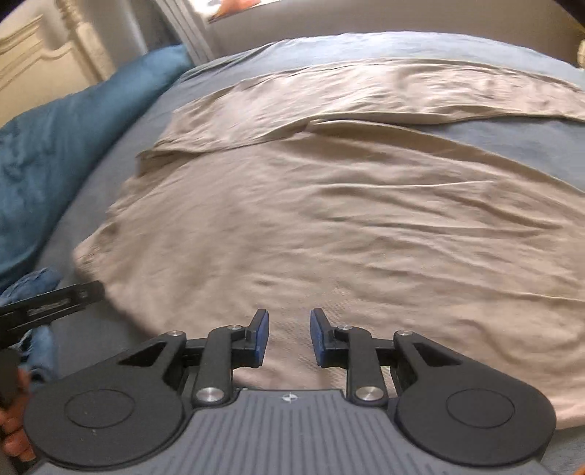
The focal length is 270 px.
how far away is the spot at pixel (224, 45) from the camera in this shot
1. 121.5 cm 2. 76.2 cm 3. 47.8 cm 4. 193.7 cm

1.

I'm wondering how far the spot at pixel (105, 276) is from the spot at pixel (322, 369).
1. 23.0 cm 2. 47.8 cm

1.

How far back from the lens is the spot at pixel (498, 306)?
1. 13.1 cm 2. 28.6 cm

1.

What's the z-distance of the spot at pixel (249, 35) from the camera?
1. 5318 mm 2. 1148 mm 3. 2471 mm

2.

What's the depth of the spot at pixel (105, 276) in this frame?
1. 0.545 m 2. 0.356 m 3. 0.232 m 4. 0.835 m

3.

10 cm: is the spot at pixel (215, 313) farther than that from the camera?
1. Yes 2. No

1.

